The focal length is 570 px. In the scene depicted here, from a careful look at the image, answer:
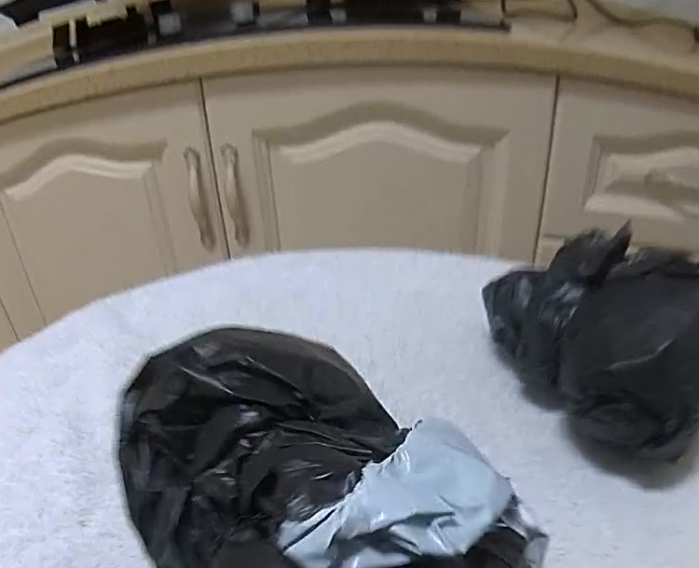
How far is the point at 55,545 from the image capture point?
0.623 feet

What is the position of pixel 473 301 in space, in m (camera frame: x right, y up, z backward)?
(0.064, -0.008, -0.298)

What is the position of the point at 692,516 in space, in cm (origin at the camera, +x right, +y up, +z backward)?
(13.3, -8.1, -18.1)

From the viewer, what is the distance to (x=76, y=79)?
617 millimetres

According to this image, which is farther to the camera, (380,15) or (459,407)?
(380,15)

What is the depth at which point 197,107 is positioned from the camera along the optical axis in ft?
2.110

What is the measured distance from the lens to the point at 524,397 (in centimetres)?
24.0

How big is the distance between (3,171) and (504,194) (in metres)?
0.648

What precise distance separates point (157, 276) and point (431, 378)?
601 mm

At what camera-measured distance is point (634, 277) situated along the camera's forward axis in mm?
204

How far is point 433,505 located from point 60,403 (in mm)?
221

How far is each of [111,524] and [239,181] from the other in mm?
544

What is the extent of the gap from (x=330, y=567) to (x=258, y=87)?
1.996 feet

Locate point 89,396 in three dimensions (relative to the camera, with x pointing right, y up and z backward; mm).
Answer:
(-127, -49, -260)

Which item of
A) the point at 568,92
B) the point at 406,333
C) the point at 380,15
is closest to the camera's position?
the point at 406,333

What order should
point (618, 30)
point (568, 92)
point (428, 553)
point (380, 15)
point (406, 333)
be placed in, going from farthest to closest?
point (618, 30), point (380, 15), point (568, 92), point (406, 333), point (428, 553)

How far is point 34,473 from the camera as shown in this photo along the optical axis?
8.73 inches

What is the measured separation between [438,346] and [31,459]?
0.652 ft

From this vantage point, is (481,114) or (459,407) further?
(481,114)

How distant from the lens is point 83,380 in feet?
0.891

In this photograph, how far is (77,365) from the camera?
0.282m

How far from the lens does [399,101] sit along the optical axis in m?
0.633

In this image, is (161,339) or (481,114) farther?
(481,114)
